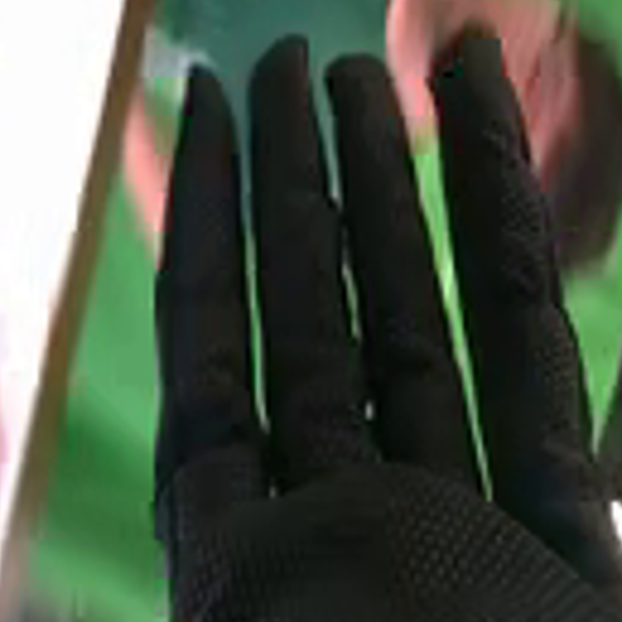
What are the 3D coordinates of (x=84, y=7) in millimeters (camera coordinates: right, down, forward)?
(-127, -97, 322)

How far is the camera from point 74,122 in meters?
0.349

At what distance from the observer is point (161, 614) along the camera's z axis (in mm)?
1471

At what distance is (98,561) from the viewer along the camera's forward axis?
1.477 metres

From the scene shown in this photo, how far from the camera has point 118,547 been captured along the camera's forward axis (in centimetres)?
147.7

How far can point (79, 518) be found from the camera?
4.838ft

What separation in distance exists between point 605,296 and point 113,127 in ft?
4.398

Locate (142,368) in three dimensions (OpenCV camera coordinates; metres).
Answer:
(-0.408, 0.077, 1.431)

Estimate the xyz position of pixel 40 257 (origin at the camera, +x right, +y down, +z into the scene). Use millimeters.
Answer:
(-161, -19, 354)

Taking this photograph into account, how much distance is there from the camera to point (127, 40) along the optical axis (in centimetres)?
39.6

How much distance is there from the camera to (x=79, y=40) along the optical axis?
0.328m

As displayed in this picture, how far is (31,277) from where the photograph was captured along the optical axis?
349 millimetres

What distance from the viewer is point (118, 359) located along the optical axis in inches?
56.30
